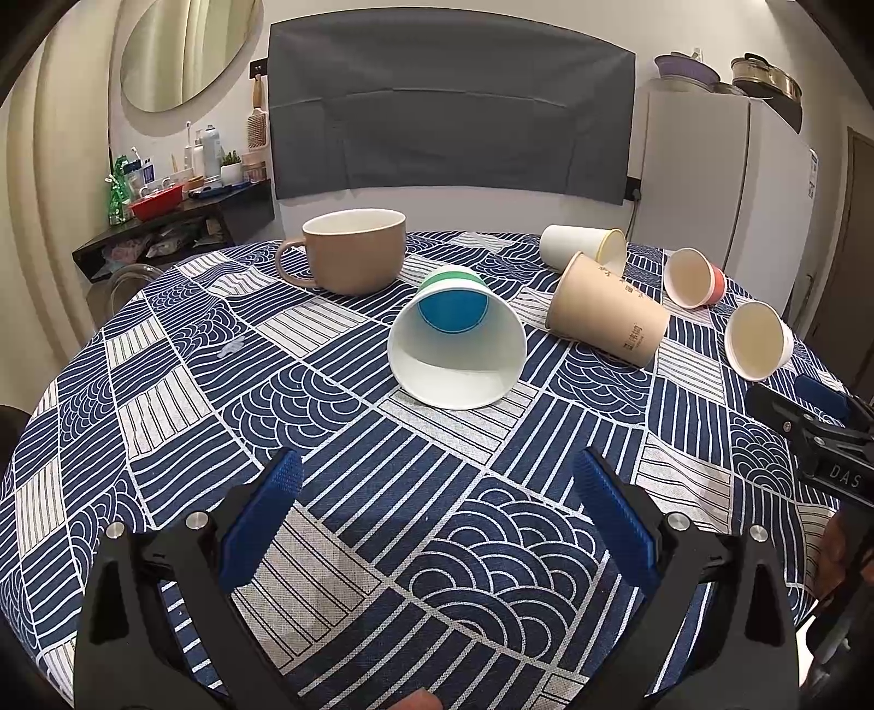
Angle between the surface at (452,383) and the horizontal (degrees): 2
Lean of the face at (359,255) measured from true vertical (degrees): 7
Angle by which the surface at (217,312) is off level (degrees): 0
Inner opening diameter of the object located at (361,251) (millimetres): 91
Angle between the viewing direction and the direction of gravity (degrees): 54
